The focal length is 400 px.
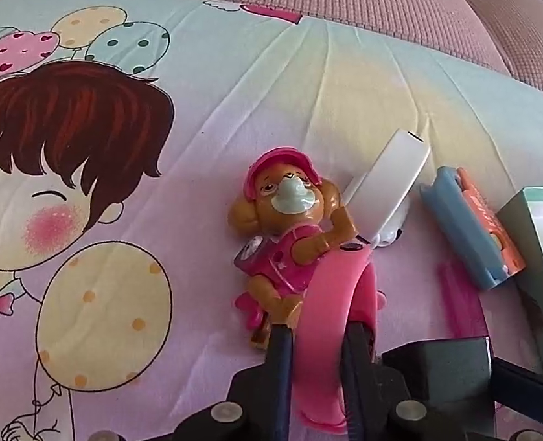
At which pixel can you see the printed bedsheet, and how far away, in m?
(183,100), 0.218 m

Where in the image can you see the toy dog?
[280,228]

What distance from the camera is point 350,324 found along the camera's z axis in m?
0.119

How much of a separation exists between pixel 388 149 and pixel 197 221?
9.2 cm

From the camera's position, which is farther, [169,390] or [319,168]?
[319,168]

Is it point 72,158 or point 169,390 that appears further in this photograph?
point 72,158

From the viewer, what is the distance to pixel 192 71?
23.3 centimetres

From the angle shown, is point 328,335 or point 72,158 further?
point 72,158

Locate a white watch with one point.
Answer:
(391, 178)

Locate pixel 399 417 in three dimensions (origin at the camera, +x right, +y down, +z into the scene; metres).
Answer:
(0.026, 0.042, 0.074)

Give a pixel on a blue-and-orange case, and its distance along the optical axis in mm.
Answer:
[472,228], 178 mm

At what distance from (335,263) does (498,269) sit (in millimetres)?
95

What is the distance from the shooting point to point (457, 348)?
137mm

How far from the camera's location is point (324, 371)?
112 millimetres

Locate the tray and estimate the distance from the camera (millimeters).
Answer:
(527, 228), 181 millimeters

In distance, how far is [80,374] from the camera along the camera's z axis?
0.137 metres

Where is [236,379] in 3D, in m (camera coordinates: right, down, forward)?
(-0.009, 0.040, 0.096)

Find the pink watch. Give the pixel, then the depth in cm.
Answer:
(332, 307), 11.9 cm

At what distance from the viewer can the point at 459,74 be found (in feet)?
0.978

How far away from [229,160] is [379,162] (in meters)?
0.076

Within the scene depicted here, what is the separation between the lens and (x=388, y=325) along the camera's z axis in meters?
0.171

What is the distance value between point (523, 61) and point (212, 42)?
1.360 feet

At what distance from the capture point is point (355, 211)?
0.170m
